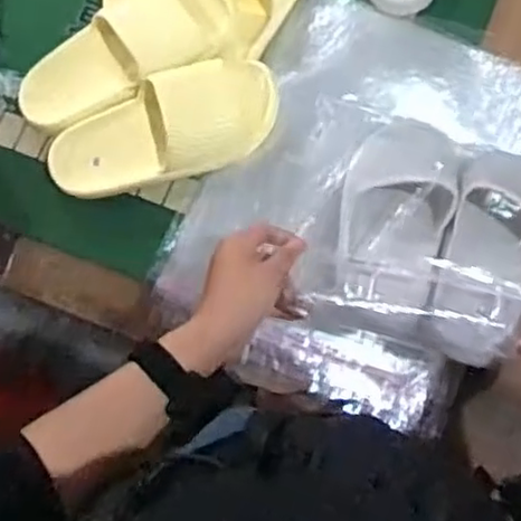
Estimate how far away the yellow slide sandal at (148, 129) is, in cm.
79.3
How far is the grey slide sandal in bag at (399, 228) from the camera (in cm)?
69.8
